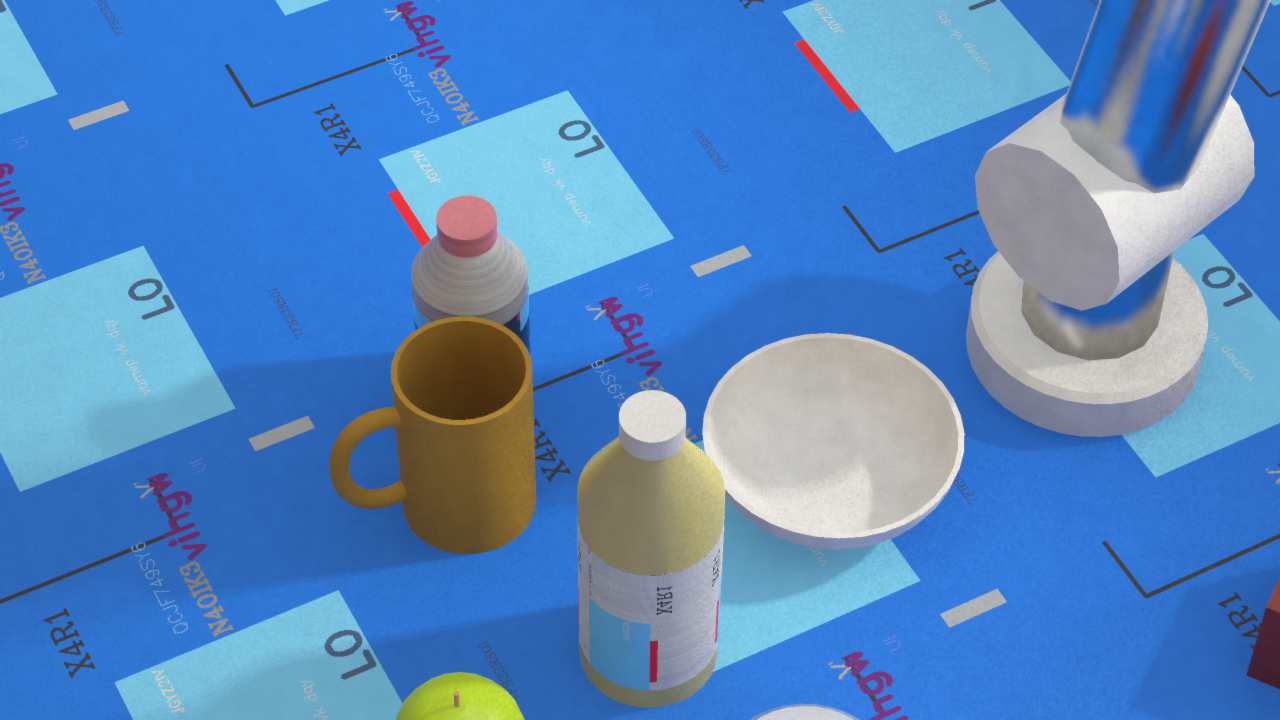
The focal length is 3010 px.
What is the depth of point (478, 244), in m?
1.482
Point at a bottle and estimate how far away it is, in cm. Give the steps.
Position in the image: (650, 558)
Edges: (578, 549), (722, 549)
Apparent size = 722 - 578 = 144 px
Physical size: about 6.7 cm
Distance = focal length * physical size / apparent size = 3010 * 6.7 / 144 = 140.0 cm
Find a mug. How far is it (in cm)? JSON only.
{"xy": [454, 461], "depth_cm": 146.0}
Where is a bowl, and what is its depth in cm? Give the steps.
Position in the image: (833, 440)
Edges: (703, 441), (963, 441)
Apparent size = 963 - 703 = 260 px
Physical size: about 13.2 cm
Distance = focal length * physical size / apparent size = 3010 * 13.2 / 260 = 152.8 cm
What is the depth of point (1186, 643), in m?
1.486
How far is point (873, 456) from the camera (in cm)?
155.5
